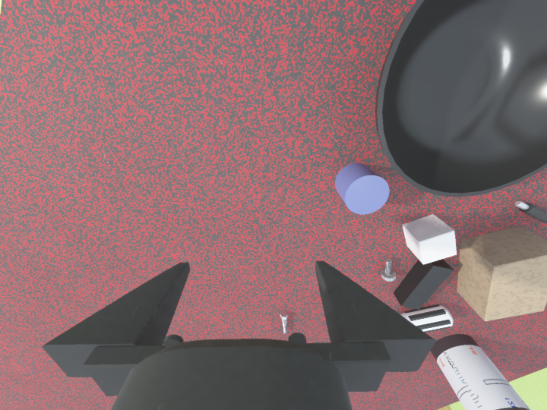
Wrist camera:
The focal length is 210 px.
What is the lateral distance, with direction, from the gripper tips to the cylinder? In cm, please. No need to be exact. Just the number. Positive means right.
+8
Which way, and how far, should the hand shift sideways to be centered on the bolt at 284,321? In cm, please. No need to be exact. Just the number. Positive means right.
+3
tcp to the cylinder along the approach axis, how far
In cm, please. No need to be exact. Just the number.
7
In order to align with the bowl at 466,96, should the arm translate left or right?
right
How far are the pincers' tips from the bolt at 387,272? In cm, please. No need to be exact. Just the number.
19
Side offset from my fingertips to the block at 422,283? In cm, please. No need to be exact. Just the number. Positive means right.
+17
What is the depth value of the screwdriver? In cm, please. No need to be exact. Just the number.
26
